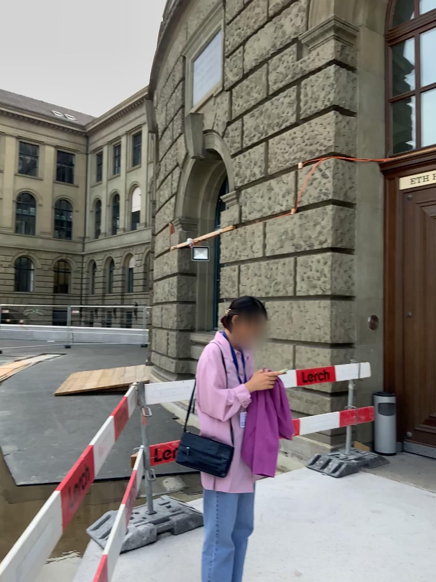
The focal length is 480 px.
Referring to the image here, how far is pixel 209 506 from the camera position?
2373 mm

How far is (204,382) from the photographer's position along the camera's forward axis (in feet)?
7.68

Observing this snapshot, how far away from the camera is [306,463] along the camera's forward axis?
4750 millimetres

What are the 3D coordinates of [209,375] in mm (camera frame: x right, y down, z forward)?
(-48, 415, 2346)

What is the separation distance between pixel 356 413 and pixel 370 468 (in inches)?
20.2

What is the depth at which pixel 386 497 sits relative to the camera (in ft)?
13.0

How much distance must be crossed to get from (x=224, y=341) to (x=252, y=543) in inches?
62.0

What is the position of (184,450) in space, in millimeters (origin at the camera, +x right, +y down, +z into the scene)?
(-167, 767, 2314)

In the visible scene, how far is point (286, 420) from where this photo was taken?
2.53 meters

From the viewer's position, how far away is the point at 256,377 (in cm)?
239

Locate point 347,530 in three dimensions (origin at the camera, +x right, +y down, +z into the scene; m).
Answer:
(0.90, 1.68, 3.40)

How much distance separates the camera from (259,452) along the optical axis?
235cm

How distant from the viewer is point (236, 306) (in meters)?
2.41

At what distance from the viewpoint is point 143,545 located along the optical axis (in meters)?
3.17
